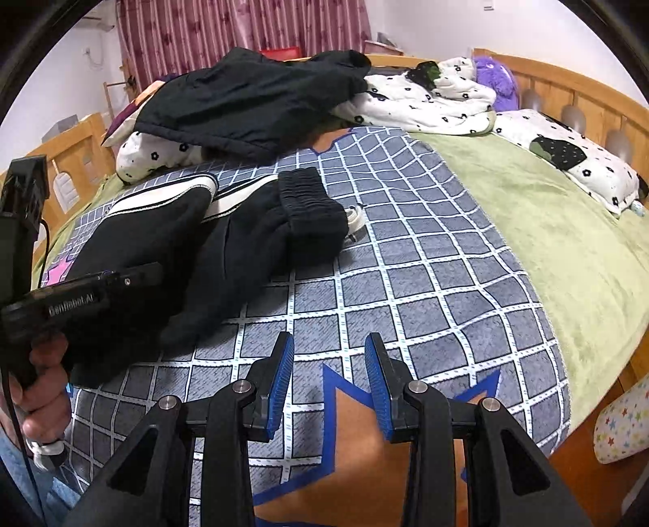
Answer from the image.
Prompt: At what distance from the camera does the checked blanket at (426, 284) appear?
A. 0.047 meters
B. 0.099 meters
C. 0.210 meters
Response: C. 0.210 meters

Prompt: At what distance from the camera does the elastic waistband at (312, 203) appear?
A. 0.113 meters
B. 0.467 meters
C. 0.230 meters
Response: C. 0.230 meters

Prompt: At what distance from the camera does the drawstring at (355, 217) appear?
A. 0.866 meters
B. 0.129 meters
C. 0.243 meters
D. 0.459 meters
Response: C. 0.243 meters

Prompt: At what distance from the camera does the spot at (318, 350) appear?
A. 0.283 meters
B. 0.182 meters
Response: B. 0.182 meters

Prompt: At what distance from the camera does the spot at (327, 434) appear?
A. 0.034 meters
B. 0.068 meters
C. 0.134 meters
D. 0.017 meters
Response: C. 0.134 meters

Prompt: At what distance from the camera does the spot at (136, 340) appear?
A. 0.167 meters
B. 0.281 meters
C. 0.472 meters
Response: A. 0.167 meters

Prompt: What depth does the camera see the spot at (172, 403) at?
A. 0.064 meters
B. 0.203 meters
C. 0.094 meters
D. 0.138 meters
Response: A. 0.064 meters

